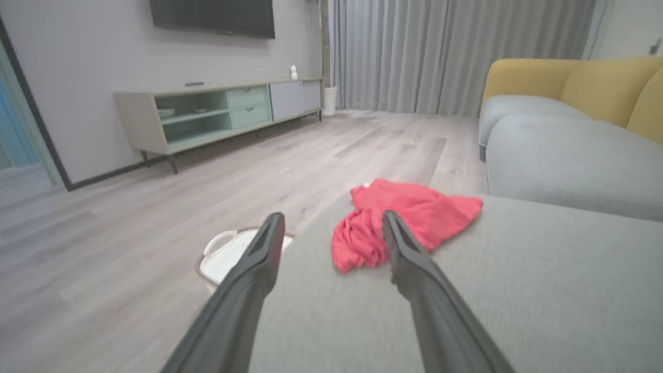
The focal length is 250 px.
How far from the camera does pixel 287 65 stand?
299.1cm

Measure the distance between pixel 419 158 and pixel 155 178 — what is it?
1.80 m

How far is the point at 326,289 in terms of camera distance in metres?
0.29

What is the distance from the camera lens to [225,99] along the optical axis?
6.177 ft

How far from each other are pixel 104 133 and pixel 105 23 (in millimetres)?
661

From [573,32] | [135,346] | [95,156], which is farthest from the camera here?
[573,32]

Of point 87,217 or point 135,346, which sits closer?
point 135,346

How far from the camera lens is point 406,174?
1576 millimetres

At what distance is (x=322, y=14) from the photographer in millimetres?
3052

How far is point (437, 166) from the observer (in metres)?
1.70

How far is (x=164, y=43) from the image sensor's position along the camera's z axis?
1753 mm

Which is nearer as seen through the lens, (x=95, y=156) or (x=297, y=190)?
(x=297, y=190)

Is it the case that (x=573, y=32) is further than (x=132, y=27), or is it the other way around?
(x=573, y=32)

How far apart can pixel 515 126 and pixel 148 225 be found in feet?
5.72

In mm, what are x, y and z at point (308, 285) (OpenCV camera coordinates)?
(-28, 105, 303)

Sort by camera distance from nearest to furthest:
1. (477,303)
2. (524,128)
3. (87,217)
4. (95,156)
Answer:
1. (477,303)
2. (524,128)
3. (87,217)
4. (95,156)

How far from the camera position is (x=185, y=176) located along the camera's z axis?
1.62 meters

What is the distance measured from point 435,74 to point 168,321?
12.716 feet

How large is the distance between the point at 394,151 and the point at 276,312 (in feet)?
6.27

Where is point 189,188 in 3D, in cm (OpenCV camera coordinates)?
(-83.1, -5.4, 146.4)

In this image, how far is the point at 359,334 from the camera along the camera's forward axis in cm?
24.0

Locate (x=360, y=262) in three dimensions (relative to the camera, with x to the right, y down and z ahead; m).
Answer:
(0.035, 0.080, 0.311)

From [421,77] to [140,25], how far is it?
10.544 ft
